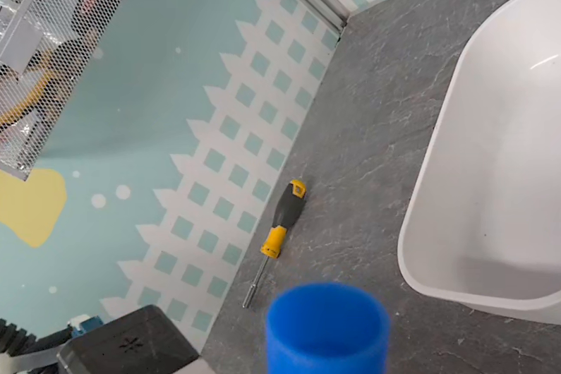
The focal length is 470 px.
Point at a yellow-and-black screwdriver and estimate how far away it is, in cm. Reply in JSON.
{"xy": [293, 195], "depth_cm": 66.1}
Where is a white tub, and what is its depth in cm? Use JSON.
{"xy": [538, 189], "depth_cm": 37.5}
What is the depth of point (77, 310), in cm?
71.9
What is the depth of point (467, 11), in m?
0.554
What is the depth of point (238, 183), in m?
0.833
